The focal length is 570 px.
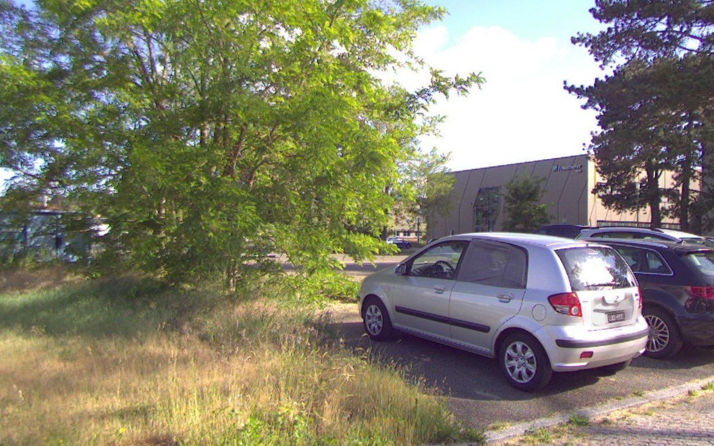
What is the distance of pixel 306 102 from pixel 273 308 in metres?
2.60

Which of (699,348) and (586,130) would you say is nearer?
(699,348)

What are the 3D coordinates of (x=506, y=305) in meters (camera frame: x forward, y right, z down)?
(5.76, 1.52, 0.81)

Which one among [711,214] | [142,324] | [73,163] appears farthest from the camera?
[711,214]

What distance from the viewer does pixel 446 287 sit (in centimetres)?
638

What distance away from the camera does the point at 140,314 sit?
805 cm

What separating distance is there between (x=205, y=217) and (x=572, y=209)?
6084cm

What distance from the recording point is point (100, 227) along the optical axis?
34.9 ft

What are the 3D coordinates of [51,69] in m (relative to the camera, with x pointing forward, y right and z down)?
(9.85, -5.20, -2.51)

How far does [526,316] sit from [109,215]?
324 inches

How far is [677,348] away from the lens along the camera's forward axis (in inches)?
296

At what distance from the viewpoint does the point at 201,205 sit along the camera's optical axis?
25.1 feet

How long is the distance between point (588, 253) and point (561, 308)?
1332 mm

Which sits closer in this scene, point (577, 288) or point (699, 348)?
point (577, 288)

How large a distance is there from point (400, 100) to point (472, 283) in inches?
175

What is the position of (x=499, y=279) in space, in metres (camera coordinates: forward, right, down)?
(5.91, 1.49, 0.57)

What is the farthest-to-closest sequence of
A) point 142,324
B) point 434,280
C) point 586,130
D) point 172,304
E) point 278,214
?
1. point 586,130
2. point 278,214
3. point 172,304
4. point 142,324
5. point 434,280

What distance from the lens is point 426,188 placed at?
48.0 m

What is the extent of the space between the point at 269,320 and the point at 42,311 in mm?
3368

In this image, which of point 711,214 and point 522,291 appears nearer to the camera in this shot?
point 522,291

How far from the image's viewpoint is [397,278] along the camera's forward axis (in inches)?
286

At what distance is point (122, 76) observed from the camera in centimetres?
1006

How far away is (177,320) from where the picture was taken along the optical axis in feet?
26.4
